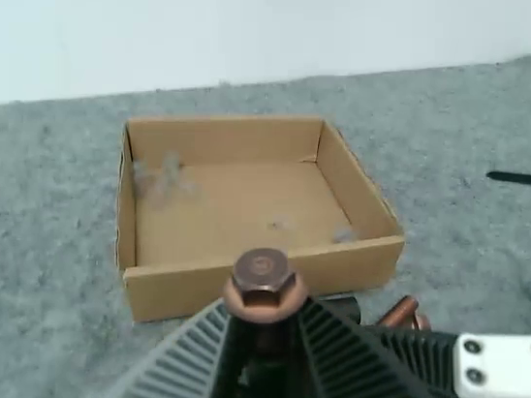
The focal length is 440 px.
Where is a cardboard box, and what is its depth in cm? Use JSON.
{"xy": [280, 182], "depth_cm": 36.9}
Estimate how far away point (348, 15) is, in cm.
51.9
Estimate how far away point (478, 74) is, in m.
0.590
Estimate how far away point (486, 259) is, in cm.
33.0
